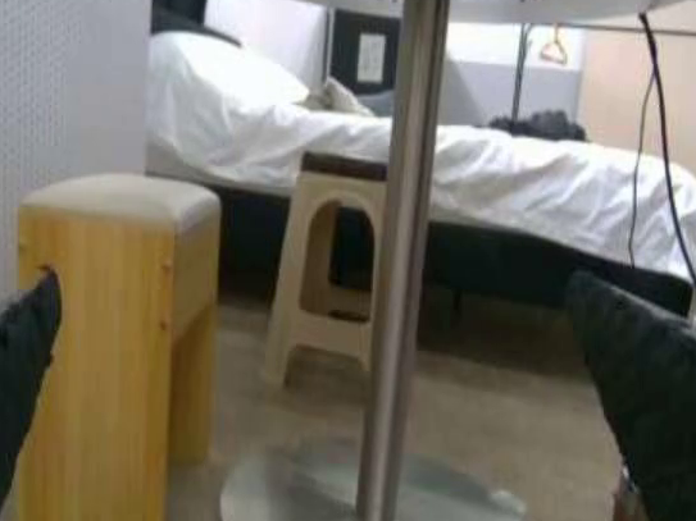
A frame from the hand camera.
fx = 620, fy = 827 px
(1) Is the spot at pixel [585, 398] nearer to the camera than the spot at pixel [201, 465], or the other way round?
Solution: The spot at pixel [201, 465] is nearer.
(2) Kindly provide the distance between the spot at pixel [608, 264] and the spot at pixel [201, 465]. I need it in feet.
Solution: Somewhere around 4.1 feet.
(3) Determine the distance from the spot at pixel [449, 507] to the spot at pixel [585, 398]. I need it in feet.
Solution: That's roughly 2.9 feet.
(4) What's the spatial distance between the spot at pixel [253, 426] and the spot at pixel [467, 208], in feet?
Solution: About 3.1 feet.
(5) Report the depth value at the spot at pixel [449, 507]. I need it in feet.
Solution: 3.9 feet.
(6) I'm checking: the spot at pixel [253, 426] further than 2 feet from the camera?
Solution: Yes.
